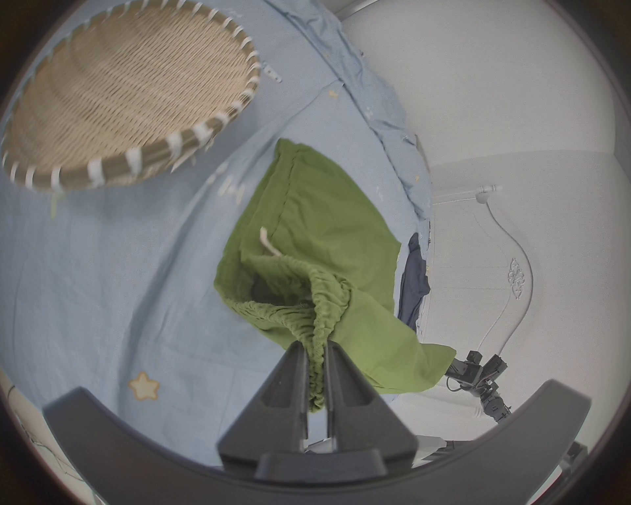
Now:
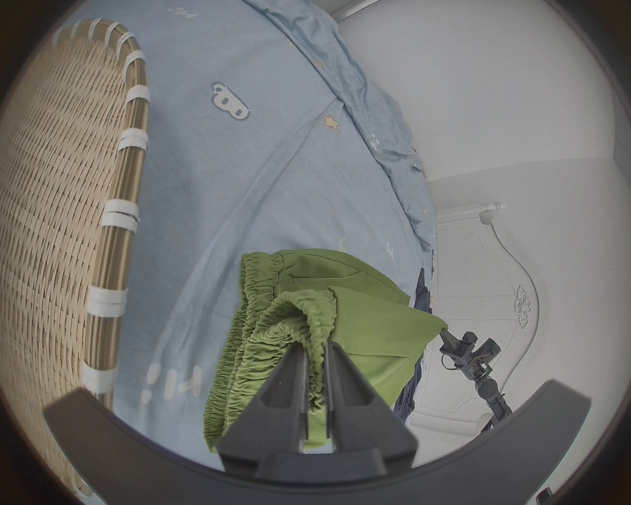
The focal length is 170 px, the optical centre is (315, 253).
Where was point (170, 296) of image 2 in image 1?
[240, 142]
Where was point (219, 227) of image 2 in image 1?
[267, 125]
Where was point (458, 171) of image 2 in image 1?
[458, 157]
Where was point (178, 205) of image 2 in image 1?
[248, 110]
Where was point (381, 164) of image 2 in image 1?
[374, 130]
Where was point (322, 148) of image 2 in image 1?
[326, 107]
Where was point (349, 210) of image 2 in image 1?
[344, 149]
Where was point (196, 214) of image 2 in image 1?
[257, 116]
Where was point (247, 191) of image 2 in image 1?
[281, 115]
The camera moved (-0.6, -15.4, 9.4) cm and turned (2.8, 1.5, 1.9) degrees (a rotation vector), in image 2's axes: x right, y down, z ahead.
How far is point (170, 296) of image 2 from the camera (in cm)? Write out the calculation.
In image 1: (240, 142)
Lens distortion: too large to triangulate
Depth by eye: about 9.0 cm
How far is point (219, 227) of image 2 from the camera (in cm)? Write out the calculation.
In image 1: (267, 125)
Lens distortion: too large to triangulate
Depth by eye: about 12.1 cm
